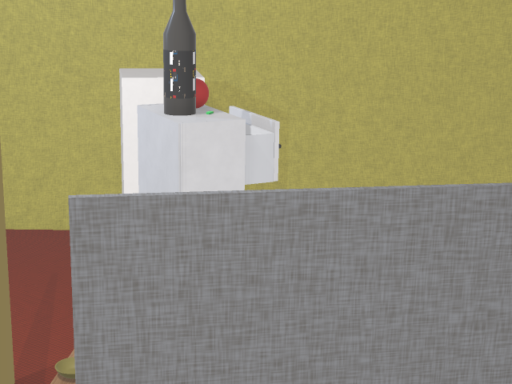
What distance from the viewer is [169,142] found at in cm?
190.4

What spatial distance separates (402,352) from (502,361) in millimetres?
241

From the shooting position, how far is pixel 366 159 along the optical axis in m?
5.692

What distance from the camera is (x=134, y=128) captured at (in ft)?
15.551

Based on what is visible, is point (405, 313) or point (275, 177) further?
point (275, 177)

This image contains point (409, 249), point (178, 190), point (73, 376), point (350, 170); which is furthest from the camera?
point (350, 170)

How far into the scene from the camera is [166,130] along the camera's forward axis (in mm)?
1914

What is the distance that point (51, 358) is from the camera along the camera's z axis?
3848mm

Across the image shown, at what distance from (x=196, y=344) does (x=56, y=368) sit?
509mm

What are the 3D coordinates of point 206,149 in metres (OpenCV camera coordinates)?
(-0.113, -0.097, 1.880)

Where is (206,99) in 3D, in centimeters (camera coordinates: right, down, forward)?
(-12.2, -22.5, 202.8)

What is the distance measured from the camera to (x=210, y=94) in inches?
218.41

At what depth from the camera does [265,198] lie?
166.3cm

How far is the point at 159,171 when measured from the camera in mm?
1980

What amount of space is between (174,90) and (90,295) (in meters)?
0.540

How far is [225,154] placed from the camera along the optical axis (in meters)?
1.905

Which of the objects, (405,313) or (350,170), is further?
(350,170)

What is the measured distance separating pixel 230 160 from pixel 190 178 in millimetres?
104

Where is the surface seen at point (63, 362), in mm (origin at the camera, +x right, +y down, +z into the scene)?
(-483, 429, 2089)

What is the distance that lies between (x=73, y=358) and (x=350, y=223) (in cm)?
84.3

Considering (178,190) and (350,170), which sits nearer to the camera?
(178,190)

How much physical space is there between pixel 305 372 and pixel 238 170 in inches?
19.03

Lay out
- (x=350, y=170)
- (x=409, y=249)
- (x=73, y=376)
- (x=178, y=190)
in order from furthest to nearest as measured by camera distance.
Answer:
(x=350, y=170) > (x=73, y=376) > (x=178, y=190) > (x=409, y=249)
